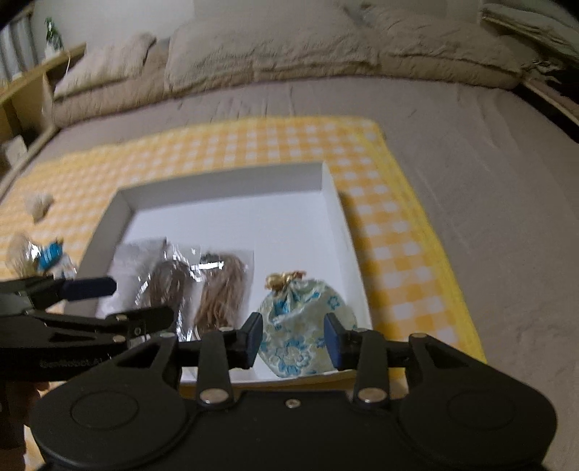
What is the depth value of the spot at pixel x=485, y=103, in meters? 0.642 meters.
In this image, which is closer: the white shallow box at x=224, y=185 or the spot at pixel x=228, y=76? The white shallow box at x=224, y=185.
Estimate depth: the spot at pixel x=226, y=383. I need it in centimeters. 6.0 centimeters.
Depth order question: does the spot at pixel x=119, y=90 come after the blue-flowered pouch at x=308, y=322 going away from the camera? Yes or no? Yes.
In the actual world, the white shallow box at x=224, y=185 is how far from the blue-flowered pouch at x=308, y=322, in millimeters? 242 millimeters.
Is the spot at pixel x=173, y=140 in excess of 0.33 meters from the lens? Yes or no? Yes.
